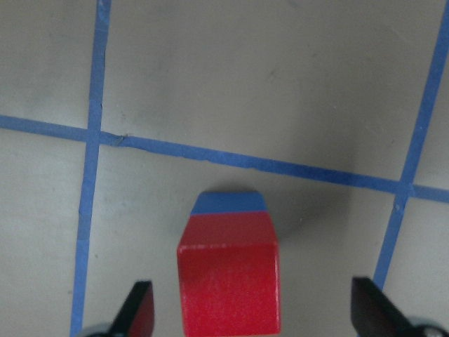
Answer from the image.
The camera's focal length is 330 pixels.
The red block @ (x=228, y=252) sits 21 mm from the gripper's fingertips.
